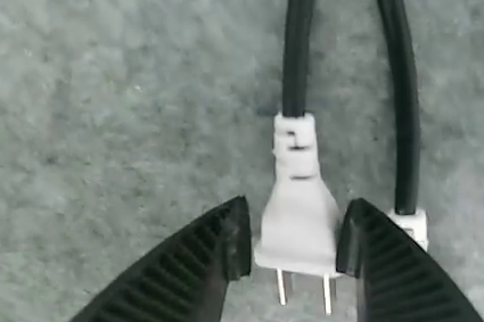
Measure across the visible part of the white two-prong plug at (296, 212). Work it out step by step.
Physical span ≈ 1.9 cm
Edge pixels: (263, 211), (340, 214)
Span in the image = √((340 − 263)² + (214 − 211)²) = 77 px
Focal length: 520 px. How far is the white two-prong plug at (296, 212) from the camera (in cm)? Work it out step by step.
Depth = focal length × physical span ÷ span in the image = 520 × 1.9 ÷ 77 = 12.8 cm
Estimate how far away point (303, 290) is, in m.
0.15
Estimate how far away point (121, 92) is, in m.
0.12
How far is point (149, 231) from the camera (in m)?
0.14
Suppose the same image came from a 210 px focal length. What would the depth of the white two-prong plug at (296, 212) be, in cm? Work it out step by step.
Depth = focal length × physical span ÷ span in the image = 210 × 1.9 ÷ 77 = 5.2 cm
